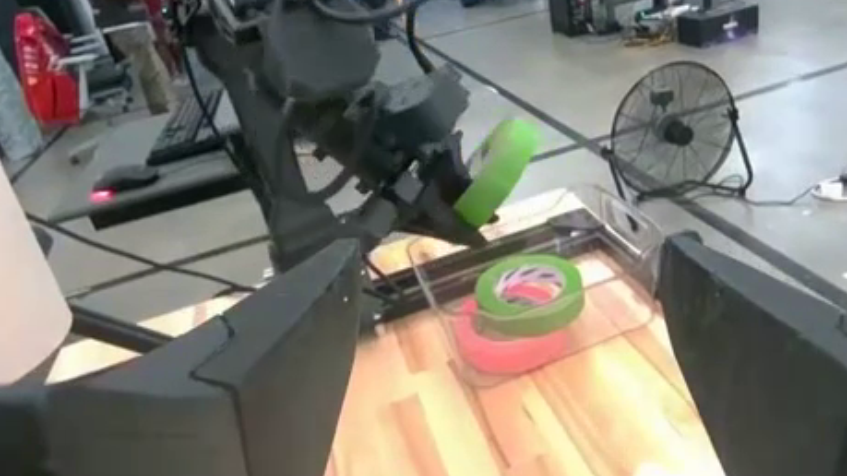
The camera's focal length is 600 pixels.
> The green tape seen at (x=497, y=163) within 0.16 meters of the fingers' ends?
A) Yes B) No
B
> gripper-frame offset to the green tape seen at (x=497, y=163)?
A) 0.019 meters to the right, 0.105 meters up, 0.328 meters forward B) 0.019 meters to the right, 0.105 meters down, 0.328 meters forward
B
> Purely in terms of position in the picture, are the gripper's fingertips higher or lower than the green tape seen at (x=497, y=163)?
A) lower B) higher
A
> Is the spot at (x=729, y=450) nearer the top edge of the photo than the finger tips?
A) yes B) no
B
